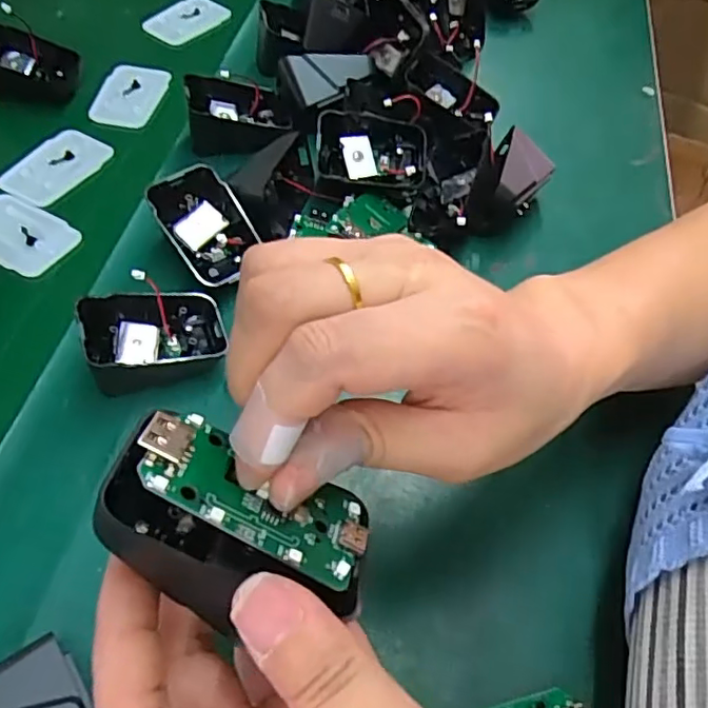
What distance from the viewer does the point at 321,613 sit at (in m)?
0.142

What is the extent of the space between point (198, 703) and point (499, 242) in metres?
0.326

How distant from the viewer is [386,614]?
0.944ft

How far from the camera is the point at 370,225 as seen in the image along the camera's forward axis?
1.219 ft

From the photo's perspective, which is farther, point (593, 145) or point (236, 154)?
point (593, 145)

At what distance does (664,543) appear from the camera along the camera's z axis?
0.229 metres

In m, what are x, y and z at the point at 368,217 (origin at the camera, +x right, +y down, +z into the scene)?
(0.008, -0.081, 0.375)

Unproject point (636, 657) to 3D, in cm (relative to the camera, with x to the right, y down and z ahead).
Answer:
(10.2, 10.9, 22.6)

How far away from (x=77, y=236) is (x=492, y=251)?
0.259 metres

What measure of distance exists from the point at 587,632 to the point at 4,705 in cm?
23.0

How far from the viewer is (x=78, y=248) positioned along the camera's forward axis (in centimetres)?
38.2

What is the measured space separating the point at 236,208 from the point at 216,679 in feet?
0.867

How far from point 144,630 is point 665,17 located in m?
1.184

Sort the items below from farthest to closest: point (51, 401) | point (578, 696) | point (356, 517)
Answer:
point (51, 401) → point (578, 696) → point (356, 517)

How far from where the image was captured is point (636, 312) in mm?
223

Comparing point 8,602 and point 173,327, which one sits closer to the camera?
point 8,602

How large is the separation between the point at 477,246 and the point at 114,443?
24.4cm

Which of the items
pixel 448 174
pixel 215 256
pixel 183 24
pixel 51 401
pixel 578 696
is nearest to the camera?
pixel 578 696

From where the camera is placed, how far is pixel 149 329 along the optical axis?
322mm

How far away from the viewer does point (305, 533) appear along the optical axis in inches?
6.48

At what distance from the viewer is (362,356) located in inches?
5.63

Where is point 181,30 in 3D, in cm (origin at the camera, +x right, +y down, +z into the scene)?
(-14.1, -26.6, 51.6)
